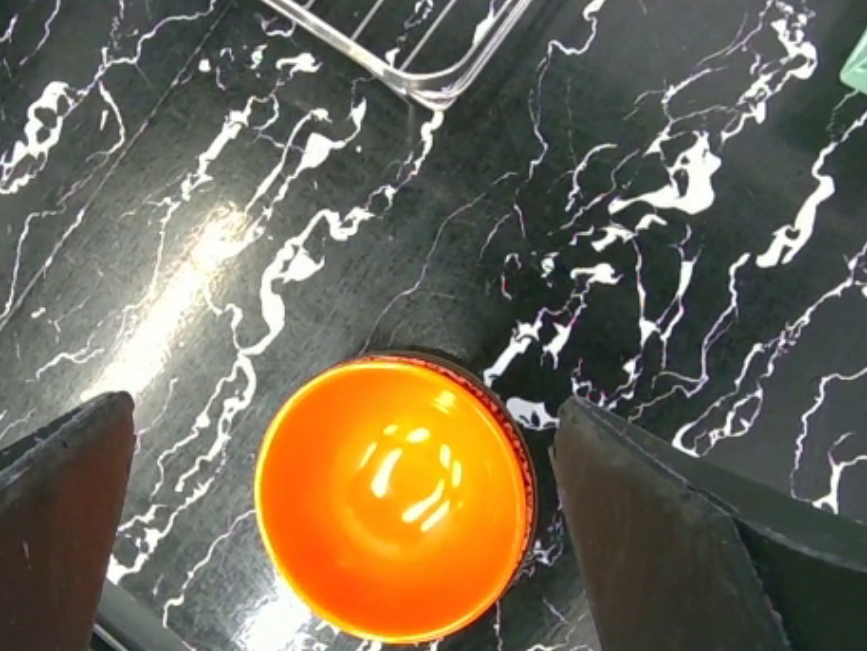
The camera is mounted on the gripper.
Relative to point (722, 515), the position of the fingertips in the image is higher.
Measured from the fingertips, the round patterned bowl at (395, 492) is 18.4 cm away.
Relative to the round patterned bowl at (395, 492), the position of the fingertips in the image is higher.
